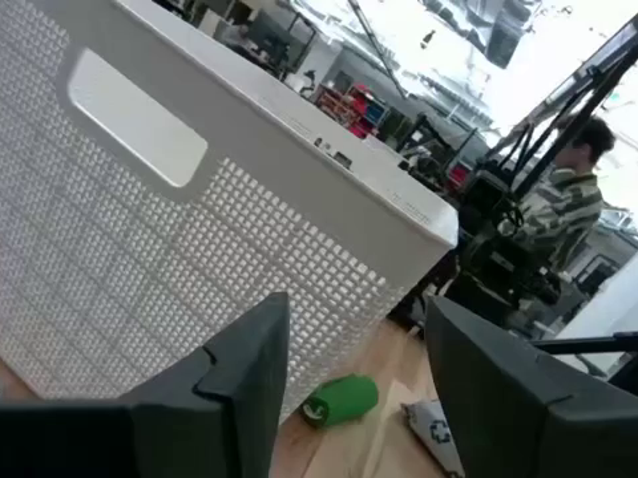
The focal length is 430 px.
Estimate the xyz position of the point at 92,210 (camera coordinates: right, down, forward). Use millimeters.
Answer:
(-111, -14, 212)

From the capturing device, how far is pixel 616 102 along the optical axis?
4462 millimetres

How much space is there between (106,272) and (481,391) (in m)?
0.195

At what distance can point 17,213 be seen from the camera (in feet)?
0.755

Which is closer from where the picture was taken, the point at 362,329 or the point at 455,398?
the point at 455,398

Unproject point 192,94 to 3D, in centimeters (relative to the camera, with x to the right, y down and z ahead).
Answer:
(-5.3, -6.1, 18.2)

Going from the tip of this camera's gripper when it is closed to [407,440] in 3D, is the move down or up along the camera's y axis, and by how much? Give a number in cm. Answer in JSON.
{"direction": "down", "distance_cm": 19.4}

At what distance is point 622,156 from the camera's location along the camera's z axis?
14.924ft

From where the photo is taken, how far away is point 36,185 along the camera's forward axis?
0.728ft

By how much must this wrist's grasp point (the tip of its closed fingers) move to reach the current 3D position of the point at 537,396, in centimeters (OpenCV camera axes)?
(2.0, 0.3, -4.9)

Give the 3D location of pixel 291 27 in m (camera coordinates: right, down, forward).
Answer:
(-0.311, -2.442, 4.959)

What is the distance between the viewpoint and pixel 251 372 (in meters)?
0.069

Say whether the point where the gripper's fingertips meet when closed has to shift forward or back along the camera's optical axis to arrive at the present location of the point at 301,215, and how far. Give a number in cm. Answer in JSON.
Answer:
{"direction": "forward", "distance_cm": 6.6}

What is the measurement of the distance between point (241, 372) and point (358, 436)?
38.5 cm

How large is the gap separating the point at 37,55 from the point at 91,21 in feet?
0.119

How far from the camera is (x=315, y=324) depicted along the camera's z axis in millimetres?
182

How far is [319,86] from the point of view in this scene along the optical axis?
17.053 feet

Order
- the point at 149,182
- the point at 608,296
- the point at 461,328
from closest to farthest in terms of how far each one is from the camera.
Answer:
the point at 461,328
the point at 149,182
the point at 608,296

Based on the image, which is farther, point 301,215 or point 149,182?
point 149,182

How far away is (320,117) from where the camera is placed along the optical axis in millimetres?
530

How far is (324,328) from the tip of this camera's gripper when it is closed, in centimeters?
7.5

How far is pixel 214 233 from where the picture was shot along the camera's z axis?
7.49 inches

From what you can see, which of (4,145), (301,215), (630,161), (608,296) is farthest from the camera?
(630,161)

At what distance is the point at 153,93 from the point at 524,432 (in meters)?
0.187

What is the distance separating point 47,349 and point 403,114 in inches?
205.05

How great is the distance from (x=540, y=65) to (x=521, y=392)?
5.450 m

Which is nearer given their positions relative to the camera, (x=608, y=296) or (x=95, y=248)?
(x=95, y=248)
